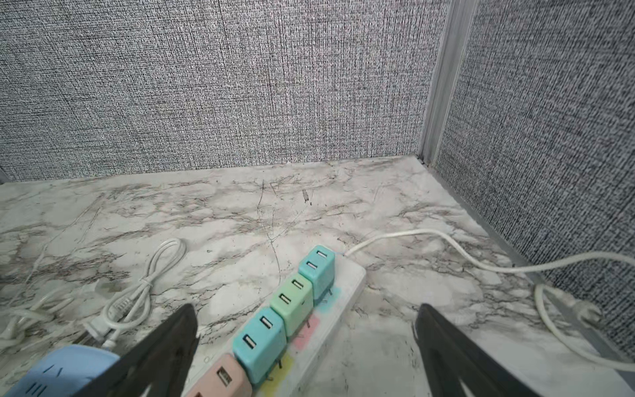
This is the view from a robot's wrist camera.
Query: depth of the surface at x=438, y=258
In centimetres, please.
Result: 33 centimetres
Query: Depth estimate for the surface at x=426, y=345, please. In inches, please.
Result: 4 inches
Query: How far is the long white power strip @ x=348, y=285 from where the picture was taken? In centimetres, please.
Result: 27 centimetres
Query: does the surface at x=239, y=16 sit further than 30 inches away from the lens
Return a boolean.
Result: false
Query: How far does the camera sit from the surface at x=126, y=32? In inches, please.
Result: 19 inches
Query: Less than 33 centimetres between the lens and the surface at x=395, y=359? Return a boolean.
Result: true
